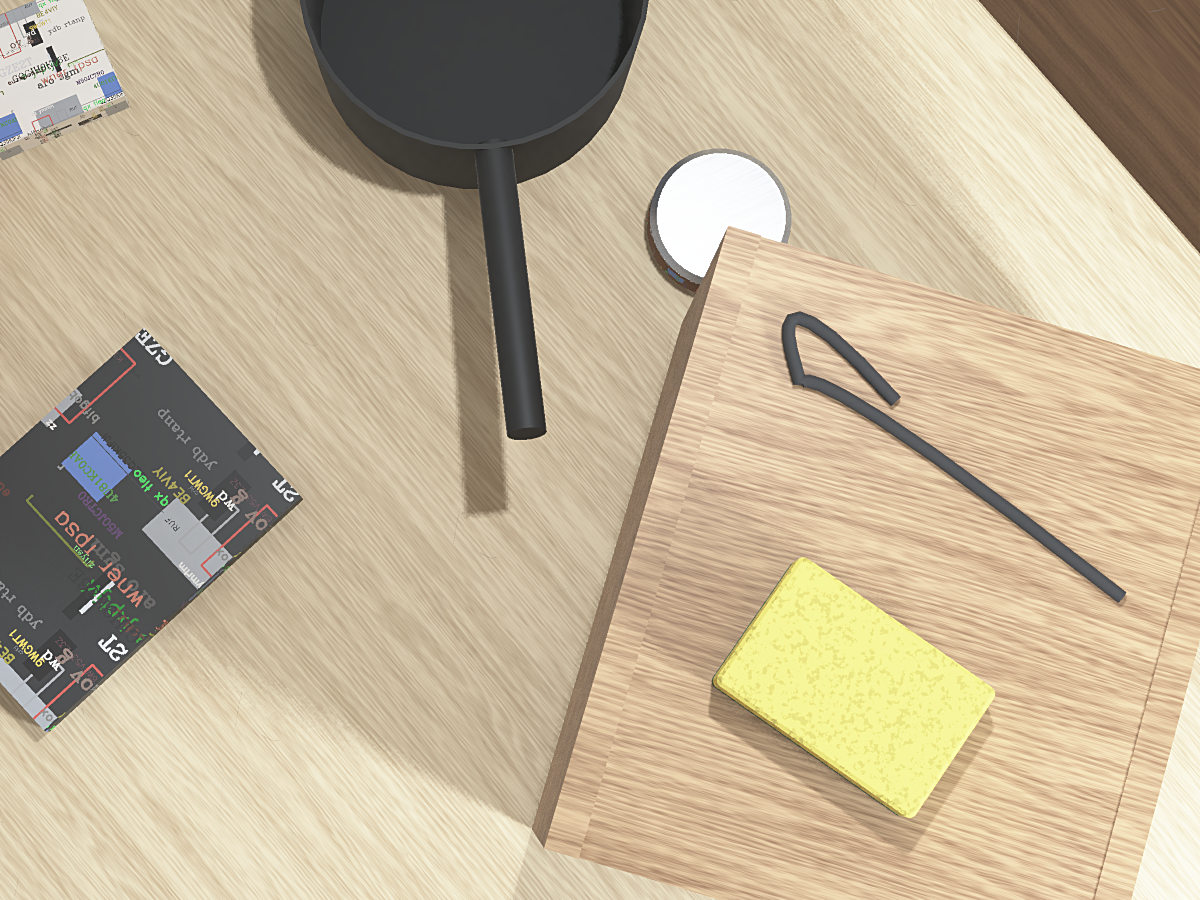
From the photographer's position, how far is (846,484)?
1225 mm

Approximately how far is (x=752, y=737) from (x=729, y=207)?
1.324ft

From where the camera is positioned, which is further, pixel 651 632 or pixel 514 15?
pixel 514 15

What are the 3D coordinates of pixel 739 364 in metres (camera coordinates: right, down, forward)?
(0.068, -0.042, 1.229)

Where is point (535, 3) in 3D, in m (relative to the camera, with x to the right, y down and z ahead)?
(-0.039, -0.273, 1.537)

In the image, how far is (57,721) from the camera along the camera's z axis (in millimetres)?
1465

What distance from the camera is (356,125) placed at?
58.35 inches

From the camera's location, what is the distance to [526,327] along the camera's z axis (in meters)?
1.383

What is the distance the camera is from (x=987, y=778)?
47.69 inches

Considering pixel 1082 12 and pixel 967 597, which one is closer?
pixel 967 597

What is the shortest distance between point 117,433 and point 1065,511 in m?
0.572

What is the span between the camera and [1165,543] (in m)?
1.229

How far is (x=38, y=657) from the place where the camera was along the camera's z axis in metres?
1.463

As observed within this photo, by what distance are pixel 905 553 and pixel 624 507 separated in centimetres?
31.5

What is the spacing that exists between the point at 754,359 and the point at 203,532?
1.330 ft

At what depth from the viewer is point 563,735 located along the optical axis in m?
1.415

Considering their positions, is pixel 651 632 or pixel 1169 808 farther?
pixel 1169 808
